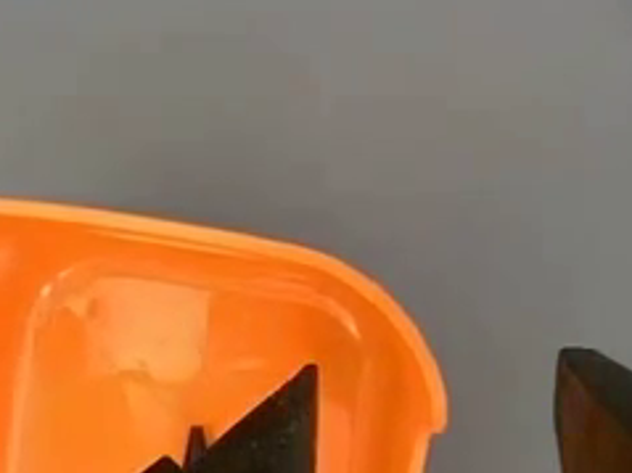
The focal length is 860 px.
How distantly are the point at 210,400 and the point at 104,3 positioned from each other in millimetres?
92

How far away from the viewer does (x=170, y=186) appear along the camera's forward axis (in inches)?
7.69

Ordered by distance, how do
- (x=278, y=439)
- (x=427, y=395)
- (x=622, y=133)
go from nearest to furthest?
(x=278, y=439), (x=427, y=395), (x=622, y=133)

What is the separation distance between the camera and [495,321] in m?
0.19

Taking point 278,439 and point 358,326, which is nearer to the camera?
point 278,439

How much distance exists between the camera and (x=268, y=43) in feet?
0.63

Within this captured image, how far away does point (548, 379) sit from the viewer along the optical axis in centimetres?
18.9

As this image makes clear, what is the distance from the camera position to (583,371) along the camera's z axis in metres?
0.10

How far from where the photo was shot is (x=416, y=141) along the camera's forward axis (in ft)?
0.62

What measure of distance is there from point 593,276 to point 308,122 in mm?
71

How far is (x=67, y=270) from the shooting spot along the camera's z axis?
18.8cm

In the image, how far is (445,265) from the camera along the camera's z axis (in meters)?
0.19

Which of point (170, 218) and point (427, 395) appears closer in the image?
point (427, 395)

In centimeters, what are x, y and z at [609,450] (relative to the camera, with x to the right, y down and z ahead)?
(2.9, 2.1, 8.5)

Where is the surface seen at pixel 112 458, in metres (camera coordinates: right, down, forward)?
(-0.046, 0.050, 0.194)

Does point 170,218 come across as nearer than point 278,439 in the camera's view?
No

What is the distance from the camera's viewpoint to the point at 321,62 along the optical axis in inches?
7.47

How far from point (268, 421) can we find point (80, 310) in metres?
0.12

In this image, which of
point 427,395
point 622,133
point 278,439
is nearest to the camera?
point 278,439

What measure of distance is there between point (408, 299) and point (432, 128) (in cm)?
3.8

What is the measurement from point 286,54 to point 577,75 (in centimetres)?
6.4

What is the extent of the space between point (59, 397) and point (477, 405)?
94 millimetres

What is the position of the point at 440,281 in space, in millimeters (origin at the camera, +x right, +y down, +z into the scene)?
(28, 10, 190)
